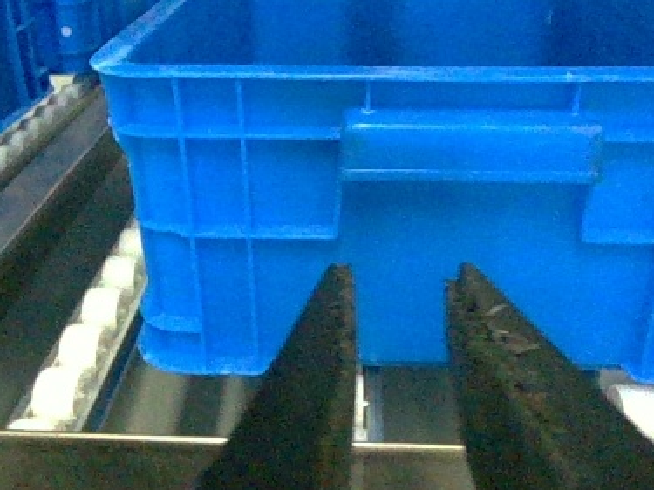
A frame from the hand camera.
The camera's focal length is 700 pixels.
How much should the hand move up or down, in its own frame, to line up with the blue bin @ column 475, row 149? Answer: 6.3 cm down
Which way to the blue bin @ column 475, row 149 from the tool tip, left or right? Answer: right
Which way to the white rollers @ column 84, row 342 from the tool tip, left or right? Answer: left
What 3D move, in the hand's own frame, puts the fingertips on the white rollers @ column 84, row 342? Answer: 14.1 cm to the left; 21.1 cm down; 20.3 cm forward
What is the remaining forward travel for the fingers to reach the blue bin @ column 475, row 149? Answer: ~16.3 cm
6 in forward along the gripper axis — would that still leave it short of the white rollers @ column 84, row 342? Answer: yes
